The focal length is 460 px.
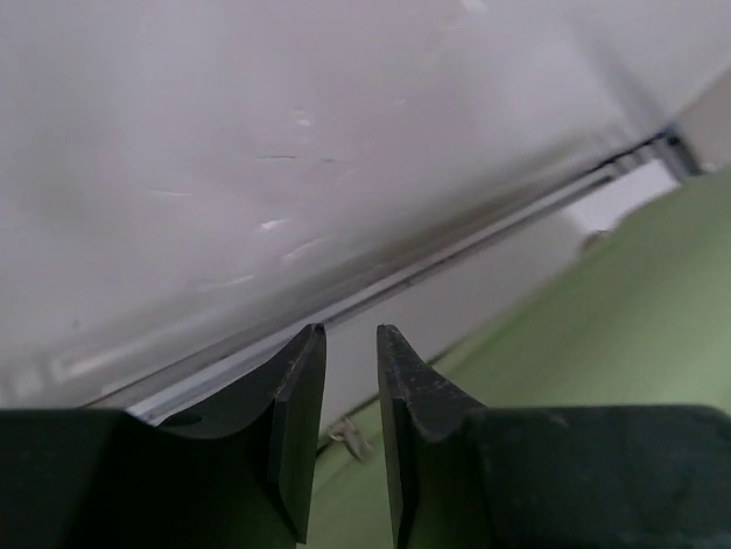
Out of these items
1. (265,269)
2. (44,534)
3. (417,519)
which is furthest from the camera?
(265,269)

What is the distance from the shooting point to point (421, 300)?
0.421m

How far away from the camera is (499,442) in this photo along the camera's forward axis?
32mm

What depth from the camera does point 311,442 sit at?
0.120 metres

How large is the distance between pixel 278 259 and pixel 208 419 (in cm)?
30.9

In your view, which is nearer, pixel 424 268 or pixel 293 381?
pixel 293 381

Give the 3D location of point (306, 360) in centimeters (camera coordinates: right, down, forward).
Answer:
(-1.4, 2.1, 10.9)

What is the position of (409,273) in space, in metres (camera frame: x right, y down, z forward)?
(0.042, -0.001, 0.430)

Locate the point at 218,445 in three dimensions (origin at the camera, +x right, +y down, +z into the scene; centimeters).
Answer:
(-1.5, 1.8, 4.8)

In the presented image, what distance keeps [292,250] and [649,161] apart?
412mm

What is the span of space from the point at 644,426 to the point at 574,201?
0.495 meters

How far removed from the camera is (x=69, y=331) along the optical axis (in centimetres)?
34.5

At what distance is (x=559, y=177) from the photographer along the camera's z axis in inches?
18.79

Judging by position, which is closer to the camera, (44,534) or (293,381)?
(44,534)

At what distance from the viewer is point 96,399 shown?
1.206 ft

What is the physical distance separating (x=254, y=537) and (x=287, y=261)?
320 mm

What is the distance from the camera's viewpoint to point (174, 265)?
33.6 cm

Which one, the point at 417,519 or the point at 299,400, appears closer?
the point at 417,519

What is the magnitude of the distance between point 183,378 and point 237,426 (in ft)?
1.133

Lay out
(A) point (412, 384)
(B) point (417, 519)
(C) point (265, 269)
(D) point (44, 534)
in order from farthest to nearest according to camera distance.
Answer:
(C) point (265, 269)
(A) point (412, 384)
(B) point (417, 519)
(D) point (44, 534)

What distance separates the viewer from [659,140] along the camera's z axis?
0.506 metres

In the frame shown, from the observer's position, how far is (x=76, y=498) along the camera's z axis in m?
0.030

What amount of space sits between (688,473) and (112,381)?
1.361 feet
